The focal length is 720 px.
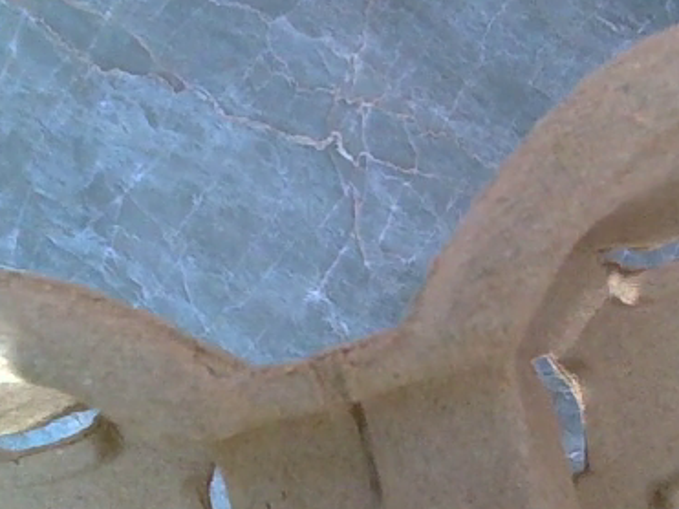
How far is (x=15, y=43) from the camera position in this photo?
0.867ft

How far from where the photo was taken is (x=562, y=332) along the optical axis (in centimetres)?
9.7

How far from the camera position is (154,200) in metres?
0.254

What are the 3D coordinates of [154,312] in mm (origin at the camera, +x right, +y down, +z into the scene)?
(-61, 20, 250)

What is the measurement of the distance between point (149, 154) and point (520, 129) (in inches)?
5.03

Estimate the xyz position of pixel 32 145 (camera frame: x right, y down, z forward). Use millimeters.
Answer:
(-103, -37, 260)

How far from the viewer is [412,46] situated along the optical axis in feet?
0.827

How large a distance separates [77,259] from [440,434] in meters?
0.213

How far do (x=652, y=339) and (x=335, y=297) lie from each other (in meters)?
0.152

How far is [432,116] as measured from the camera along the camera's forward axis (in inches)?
9.79

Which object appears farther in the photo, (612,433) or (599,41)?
(599,41)

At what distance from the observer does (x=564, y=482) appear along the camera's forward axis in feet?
0.220

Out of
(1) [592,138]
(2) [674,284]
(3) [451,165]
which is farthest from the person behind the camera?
(3) [451,165]

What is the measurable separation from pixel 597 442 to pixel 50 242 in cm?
20.7

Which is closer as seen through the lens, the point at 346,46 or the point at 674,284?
the point at 674,284

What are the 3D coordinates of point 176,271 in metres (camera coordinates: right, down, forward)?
(-0.054, 0.006, 0.251)

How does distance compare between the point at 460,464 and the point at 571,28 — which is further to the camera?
the point at 571,28

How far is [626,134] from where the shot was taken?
0.058 m

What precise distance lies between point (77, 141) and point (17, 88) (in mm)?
28

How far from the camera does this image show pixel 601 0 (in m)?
0.248

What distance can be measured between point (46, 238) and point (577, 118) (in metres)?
0.229

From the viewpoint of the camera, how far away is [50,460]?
102mm

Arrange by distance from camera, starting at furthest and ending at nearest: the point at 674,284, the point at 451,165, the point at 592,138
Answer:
the point at 451,165 > the point at 674,284 > the point at 592,138
